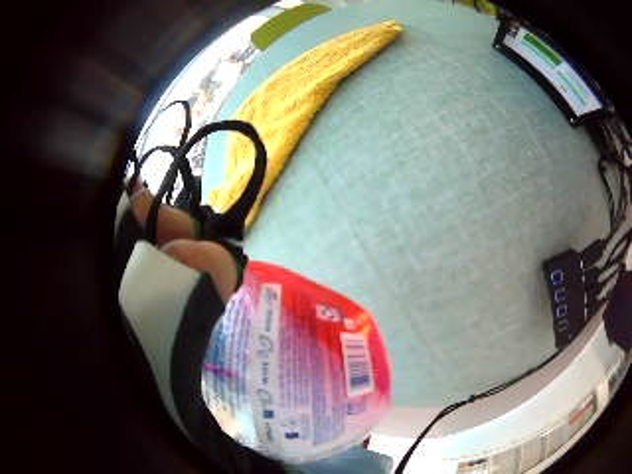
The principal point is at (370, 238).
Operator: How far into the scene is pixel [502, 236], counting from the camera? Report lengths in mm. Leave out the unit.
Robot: 102
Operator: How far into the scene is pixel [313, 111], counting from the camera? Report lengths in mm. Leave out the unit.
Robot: 122
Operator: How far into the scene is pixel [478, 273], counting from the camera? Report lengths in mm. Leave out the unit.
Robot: 116
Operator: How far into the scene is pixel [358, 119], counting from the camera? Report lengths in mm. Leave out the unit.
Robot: 120
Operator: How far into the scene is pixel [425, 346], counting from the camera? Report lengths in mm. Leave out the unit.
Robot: 151
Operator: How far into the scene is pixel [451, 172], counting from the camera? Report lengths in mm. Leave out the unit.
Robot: 107
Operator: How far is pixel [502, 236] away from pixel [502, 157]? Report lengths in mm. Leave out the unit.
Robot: 64
